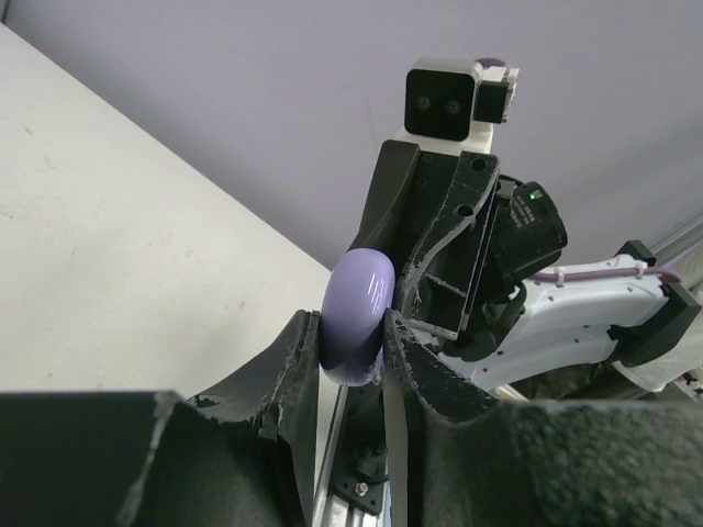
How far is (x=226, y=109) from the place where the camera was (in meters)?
0.678

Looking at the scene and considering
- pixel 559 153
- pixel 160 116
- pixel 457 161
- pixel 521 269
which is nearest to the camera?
pixel 457 161

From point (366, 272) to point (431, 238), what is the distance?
0.059 m

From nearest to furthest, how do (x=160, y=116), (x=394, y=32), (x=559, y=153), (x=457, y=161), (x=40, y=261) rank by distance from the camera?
(x=457, y=161)
(x=40, y=261)
(x=394, y=32)
(x=559, y=153)
(x=160, y=116)

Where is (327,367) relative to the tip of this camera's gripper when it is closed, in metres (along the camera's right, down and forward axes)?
(-0.008, 0.014, -0.010)

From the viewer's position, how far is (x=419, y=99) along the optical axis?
255 mm

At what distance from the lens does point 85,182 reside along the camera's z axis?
1.706ft

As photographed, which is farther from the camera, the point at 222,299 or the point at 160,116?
the point at 160,116

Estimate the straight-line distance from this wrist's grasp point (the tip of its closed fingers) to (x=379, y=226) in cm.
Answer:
7.1

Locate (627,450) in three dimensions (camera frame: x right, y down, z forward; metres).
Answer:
(0.020, 0.013, 0.031)

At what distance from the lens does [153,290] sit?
0.482 m

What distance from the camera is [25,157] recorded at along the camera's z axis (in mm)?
488

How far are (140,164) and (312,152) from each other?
0.257m

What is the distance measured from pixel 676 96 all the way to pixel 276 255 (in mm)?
610

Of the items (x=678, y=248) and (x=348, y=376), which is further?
(x=678, y=248)

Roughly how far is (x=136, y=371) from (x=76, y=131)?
0.363 meters

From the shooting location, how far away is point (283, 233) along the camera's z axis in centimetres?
77.3

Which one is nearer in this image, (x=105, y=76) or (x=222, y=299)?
(x=222, y=299)

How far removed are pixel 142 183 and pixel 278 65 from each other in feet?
0.863

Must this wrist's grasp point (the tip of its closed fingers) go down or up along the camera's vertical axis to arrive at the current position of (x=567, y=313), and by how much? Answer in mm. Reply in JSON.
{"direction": "down", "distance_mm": 25}

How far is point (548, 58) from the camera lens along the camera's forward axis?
585 mm

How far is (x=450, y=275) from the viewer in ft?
0.744

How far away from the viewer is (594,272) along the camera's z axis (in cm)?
41.6

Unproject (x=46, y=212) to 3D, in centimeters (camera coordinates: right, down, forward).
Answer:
(-32.8, -6.0, 45.8)

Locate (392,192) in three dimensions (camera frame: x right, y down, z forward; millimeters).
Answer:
(21, -39, 227)

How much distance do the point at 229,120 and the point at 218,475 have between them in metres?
0.715

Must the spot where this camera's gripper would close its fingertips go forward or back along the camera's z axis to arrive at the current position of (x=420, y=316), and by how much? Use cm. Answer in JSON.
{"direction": "forward", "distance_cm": 4.8}
